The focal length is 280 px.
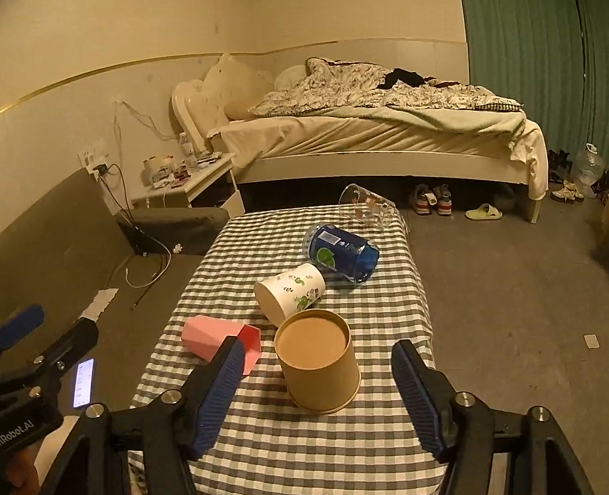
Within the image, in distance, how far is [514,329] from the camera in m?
0.797

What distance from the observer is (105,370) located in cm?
58.1

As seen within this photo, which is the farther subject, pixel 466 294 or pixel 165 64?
pixel 165 64

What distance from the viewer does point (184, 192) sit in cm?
112.8

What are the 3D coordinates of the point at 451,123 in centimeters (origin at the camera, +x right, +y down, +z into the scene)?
(70.7, -62.6, 115.0)

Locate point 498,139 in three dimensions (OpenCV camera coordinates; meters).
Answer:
(0.983, -0.582, 1.117)

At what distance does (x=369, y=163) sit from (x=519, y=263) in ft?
3.023

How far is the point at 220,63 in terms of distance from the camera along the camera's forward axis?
1.763 m

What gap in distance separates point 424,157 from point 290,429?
1.387 m

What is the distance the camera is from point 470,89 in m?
1.541

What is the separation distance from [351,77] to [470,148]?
98.8 centimetres

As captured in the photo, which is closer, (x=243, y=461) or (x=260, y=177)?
(x=243, y=461)

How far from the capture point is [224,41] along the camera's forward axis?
1832 mm

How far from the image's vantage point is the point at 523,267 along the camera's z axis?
40.67 inches

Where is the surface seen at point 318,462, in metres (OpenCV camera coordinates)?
(0.011, 0.213, 0.219)

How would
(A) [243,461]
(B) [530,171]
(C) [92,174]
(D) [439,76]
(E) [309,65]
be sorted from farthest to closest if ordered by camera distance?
(D) [439,76], (E) [309,65], (B) [530,171], (C) [92,174], (A) [243,461]

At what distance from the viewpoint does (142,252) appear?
1042mm

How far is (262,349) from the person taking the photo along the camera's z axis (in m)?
0.353

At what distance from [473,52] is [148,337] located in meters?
3.306

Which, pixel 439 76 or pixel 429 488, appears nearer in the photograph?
pixel 429 488

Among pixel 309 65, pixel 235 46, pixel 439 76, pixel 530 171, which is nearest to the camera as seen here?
pixel 530 171

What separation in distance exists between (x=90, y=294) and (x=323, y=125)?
1.331 meters

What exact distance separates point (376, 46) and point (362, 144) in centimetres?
169.1
